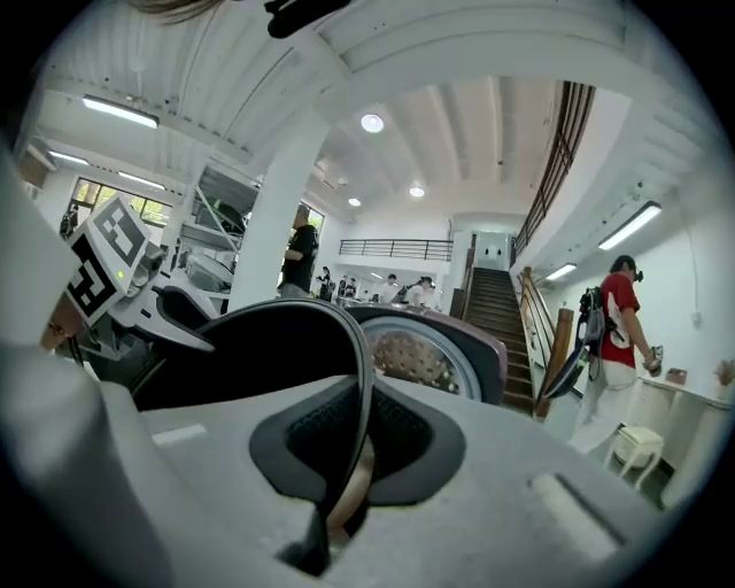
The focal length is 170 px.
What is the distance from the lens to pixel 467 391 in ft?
0.561

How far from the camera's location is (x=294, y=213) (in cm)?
112.8

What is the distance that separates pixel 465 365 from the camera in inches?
6.86

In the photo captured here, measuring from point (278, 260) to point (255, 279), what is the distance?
201mm

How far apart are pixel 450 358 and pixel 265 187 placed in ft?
4.559

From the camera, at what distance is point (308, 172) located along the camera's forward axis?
1141 millimetres

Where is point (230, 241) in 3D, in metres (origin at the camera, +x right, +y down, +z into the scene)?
(-0.933, -0.331, 1.014)

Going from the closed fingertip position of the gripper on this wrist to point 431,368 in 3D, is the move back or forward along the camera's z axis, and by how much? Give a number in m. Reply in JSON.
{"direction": "forward", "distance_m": 0.097}

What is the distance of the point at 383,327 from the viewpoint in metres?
0.241

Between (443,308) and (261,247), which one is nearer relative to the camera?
(261,247)

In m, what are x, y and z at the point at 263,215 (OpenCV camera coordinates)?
(-0.655, -0.483, 0.993)

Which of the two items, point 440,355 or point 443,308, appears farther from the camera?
point 443,308

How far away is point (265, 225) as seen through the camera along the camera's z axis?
3.310ft

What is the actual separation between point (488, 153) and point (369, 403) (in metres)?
5.973

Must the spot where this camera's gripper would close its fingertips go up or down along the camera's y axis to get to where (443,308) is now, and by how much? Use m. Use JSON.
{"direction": "down", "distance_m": 0.195}

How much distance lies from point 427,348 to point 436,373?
0.036 metres

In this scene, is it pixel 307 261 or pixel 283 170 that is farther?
pixel 307 261

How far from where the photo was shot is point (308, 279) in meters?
1.626

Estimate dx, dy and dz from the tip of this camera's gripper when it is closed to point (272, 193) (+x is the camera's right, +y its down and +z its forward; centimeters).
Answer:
(-60.3, -69.4, 89.2)

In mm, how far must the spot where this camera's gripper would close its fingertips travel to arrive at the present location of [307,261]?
1601

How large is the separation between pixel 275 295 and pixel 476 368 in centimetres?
119.8

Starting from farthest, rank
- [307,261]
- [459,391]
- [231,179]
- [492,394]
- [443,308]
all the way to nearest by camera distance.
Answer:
[443,308] > [307,261] > [231,179] > [459,391] > [492,394]

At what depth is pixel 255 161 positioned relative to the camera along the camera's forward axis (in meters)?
1.877

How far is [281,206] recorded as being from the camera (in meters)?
1.057

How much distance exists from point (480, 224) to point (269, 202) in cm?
603.4

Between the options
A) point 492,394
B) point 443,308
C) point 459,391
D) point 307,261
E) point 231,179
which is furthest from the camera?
point 443,308

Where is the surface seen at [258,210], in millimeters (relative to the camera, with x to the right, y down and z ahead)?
(-699, -523, 996)
